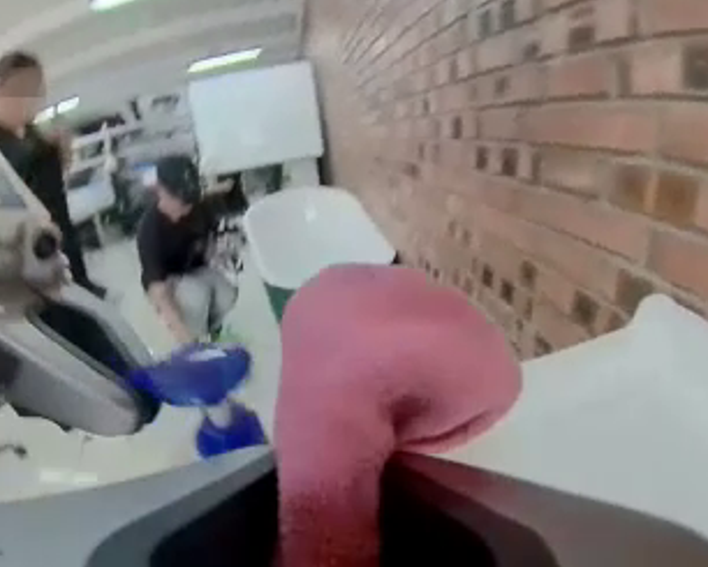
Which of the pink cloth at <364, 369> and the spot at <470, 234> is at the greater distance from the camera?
The spot at <470, 234>
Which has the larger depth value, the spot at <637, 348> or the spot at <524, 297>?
The spot at <524, 297>
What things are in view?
Pink cloth, gripper, white tub, brick wall, whiteboard, two people, blue objects, ceiling lights
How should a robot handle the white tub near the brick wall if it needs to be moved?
Grip its rim and keep it level
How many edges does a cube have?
Twelve
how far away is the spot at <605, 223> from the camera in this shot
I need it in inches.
About 15.4 in
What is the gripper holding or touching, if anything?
A soft-looking pink cloth
